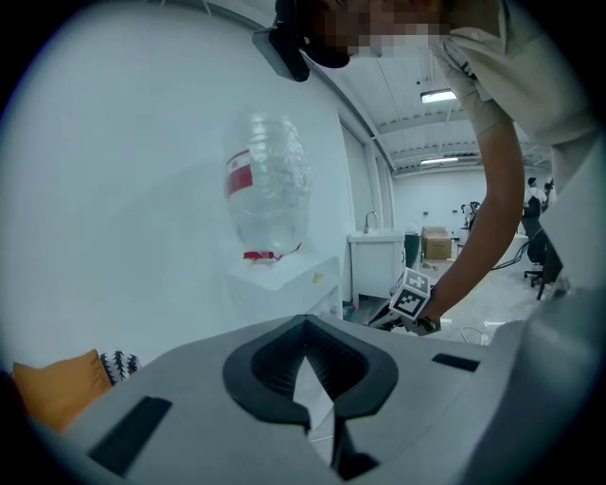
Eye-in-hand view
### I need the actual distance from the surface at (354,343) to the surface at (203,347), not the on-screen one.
About 8.0 cm.

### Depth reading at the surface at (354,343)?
About 6.5 cm.

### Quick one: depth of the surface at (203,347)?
About 5.5 cm.

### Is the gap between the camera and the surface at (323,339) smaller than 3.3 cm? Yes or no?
No.

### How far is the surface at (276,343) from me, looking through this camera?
About 7.1 cm.

